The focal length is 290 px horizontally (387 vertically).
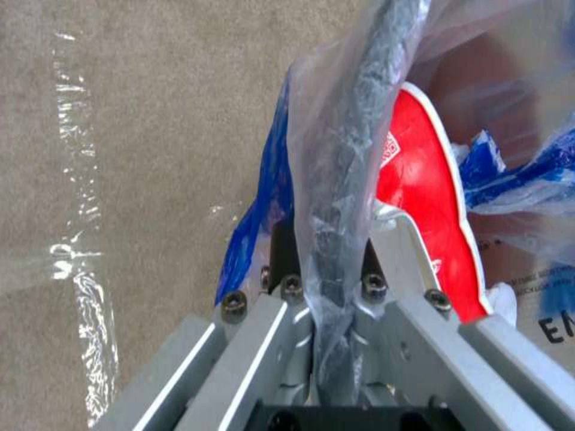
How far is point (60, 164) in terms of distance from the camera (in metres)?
0.385

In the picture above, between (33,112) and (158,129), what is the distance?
0.155m

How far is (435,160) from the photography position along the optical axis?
23.1 cm

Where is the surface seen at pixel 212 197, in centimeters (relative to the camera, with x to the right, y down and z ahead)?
(-11.1, -2.0, 43.5)

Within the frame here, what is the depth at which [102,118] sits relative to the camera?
0.407 m

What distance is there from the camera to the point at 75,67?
0.408m

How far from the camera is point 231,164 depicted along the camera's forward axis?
1.475 feet

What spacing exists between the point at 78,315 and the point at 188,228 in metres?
0.158

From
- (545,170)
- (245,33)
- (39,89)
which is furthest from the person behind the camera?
(245,33)

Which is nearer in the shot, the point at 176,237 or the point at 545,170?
the point at 545,170

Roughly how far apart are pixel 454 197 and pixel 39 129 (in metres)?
0.492

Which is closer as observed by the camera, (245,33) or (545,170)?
(545,170)

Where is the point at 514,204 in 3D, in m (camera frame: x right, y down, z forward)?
(0.186, -0.007, 0.237)

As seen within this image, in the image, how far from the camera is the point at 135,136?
41.6cm

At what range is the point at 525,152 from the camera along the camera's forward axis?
235 mm

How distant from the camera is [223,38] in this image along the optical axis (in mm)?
478

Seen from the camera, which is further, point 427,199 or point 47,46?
point 47,46

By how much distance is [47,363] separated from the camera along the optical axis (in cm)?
35.1

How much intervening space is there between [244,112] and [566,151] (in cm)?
38.4

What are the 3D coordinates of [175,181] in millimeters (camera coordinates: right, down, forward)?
(-162, -36, 423)

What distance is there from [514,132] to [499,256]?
82 millimetres

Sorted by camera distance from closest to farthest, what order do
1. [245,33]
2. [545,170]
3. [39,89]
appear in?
[545,170] → [39,89] → [245,33]

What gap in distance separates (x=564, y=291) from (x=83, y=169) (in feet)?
1.731
